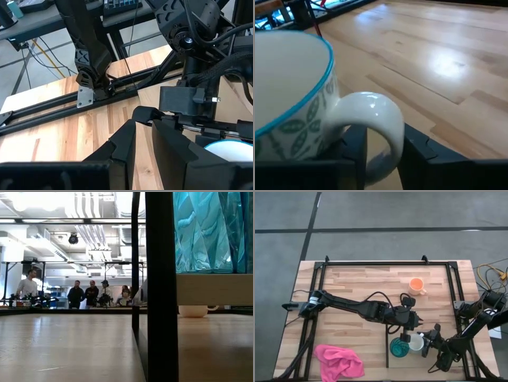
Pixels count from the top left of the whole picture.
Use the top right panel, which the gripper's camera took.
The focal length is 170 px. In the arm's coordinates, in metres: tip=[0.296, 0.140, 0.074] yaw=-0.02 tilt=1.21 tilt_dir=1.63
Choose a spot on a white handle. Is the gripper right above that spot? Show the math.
White handle: pixel (375, 118)
Going straight down, the gripper lands at: (398, 182)
Error right in the picture ≈ -0.001 m
Error up in the picture ≈ -0.021 m (as if seen from straight overhead; perspective puts the point's pixel above the landing spot)
Picture right, in the arm's axes = (cos(yaw), sin(yaw)) = (cos(-0.02), sin(-0.02)) = (1.000, -0.020)
Picture up, in the arm's axes = (-sin(yaw), cos(yaw)) = (0.020, 1.000)
Move = error right · picture right + error up · picture up = -0.001 · (1.000, -0.020) + (-0.021) · (0.020, 1.000) = (-0.001, -0.021) m
New position = tip + move = (0.296, 0.140) + (-0.001, -0.021) = (0.295, 0.119) m
Length of the move = √((-0.001)² + (-0.021)²) = 0.021 m
Lined up (within 0.02 m)? 0.021 ≥ 0.02, so no
